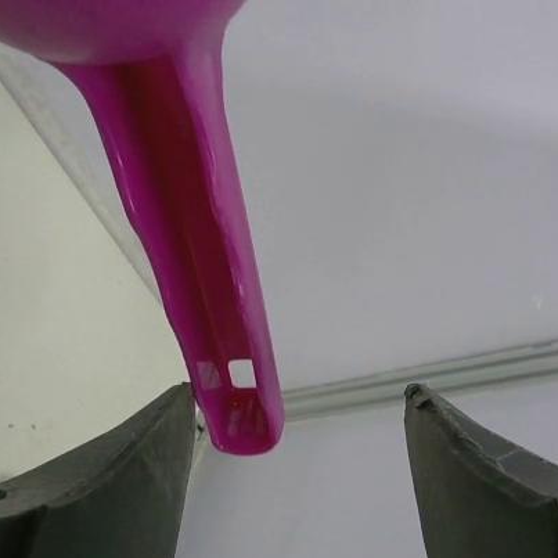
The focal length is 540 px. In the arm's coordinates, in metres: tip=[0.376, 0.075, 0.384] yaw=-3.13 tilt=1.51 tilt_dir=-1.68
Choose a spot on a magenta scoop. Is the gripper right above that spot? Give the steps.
Magenta scoop: pixel (143, 58)
Going straight down, the gripper lands at: (278, 399)
Gap right in the picture ≈ -0.087 m
Gap up in the picture ≈ 0.022 m
Picture right, in the arm's axes = (cos(yaw), sin(yaw)) = (cos(-3.13), sin(-3.13)) = (-1.000, -0.012)
Picture up, in the arm's axes = (-sin(yaw), cos(yaw)) = (0.012, -1.000)
Move = gap right * picture right + gap up * picture up = -0.087 * (-1.000, -0.012) + 0.022 * (0.012, -1.000) = (0.087, -0.021) m
Target = tip + move = (0.376, 0.075) + (0.087, -0.021) = (0.463, 0.054) m
Length of the move = sqrt(0.087^2 + (-0.021)^2) = 0.089 m
Lined up (within 0.02 m)? 0.089 >= 0.02, so no
